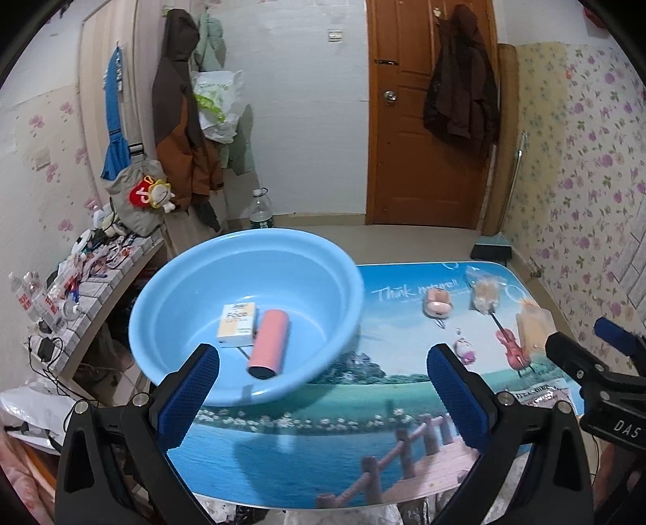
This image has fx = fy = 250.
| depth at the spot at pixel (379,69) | 43 inches |
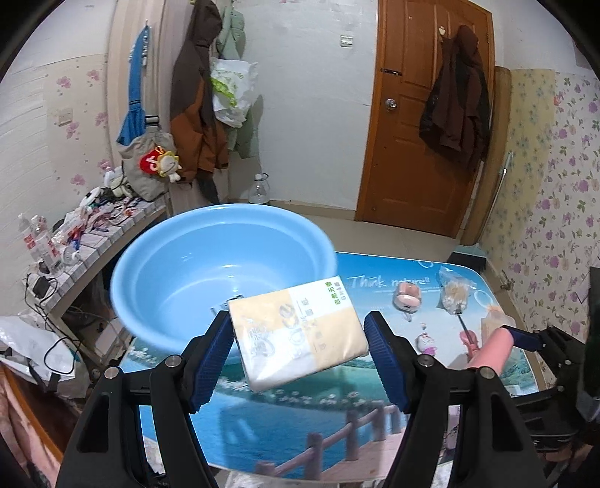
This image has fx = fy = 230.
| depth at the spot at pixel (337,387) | 9 inches |
